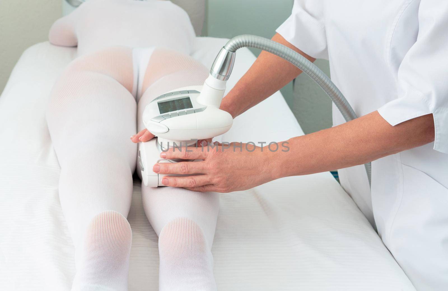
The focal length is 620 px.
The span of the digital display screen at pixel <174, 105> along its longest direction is 2.0 inches.
